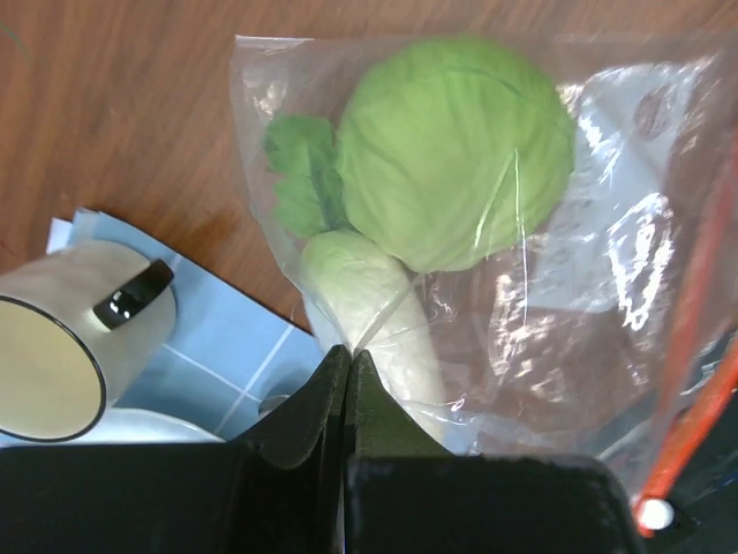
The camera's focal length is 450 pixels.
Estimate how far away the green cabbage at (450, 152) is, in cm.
19.9
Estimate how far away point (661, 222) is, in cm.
23.3
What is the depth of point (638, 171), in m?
0.225
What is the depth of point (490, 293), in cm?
24.0
